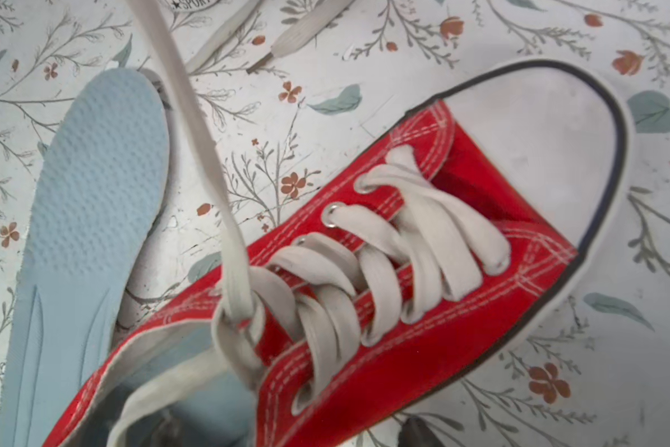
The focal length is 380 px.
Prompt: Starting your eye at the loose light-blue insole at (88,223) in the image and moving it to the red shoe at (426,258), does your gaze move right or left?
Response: right

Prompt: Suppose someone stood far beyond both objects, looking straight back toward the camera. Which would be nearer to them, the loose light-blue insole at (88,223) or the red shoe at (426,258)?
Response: the loose light-blue insole

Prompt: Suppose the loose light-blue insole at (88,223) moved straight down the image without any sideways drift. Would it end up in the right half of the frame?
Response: no

